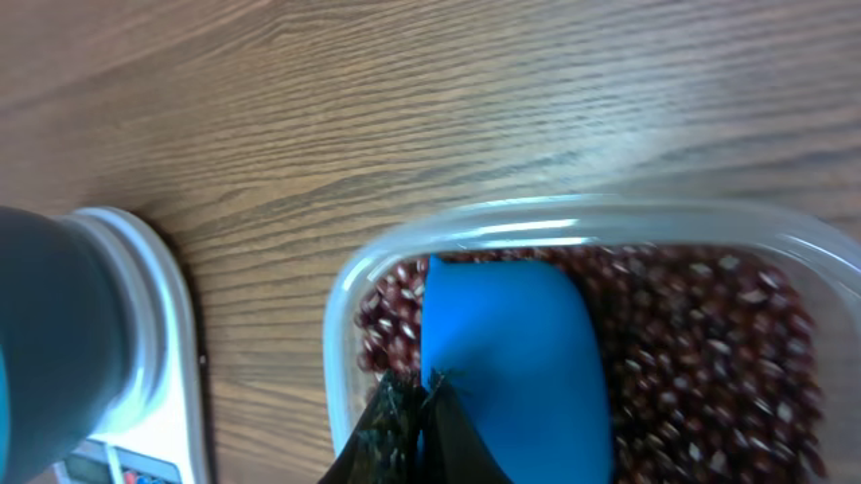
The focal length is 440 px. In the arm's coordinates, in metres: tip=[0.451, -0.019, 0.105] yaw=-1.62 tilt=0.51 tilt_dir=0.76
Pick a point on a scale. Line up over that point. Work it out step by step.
Scale: pixel (144, 448)
Spot straight below the gripper: (519, 298)
Error right in the picture ≈ -0.238 m
Error up in the picture ≈ -0.118 m
Picture right, in the arm's axes = (cos(yaw), sin(yaw)) = (cos(-1.62), sin(-1.62)) = (-0.049, -0.999)
Picture up, in the arm's axes = (-sin(yaw), cos(yaw)) = (0.999, -0.049)
Move = error right · picture right + error up · picture up = -0.238 · (-0.049, -0.999) + (-0.118) · (0.999, -0.049) = (-0.106, 0.244) m
New position = tip + move = (0.451, -0.019) + (-0.106, 0.244) = (0.345, 0.225) m
Length of the move = √((-0.106)² + 0.244²) = 0.266 m
Lined up before moving (within 0.02 m)? 0.266 ≥ 0.02, so no
